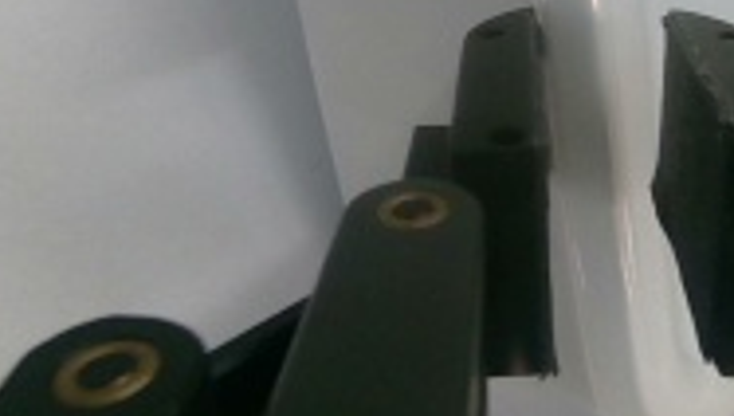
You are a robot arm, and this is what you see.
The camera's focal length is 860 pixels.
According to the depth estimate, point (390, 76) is 15.5 centimetres from the camera.
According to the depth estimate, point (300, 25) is 17.4 centimetres from the camera.
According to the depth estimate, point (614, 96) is 11.1 centimetres from the camera.
